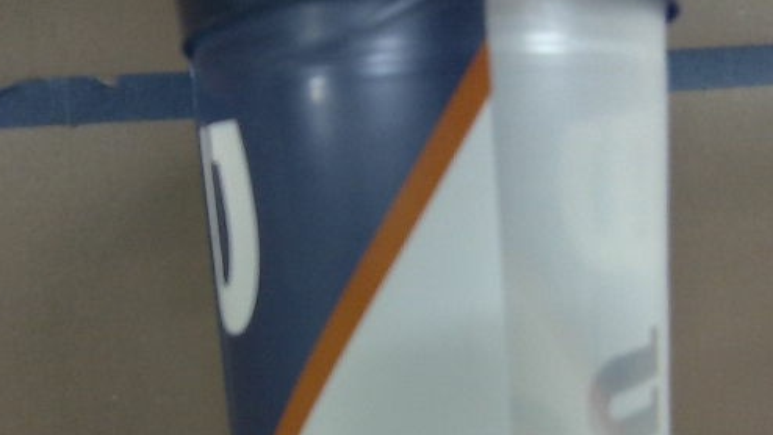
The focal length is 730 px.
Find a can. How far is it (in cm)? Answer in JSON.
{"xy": [418, 382], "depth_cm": 9.0}
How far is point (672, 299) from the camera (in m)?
0.176
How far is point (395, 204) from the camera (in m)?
0.087
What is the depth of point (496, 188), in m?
0.088
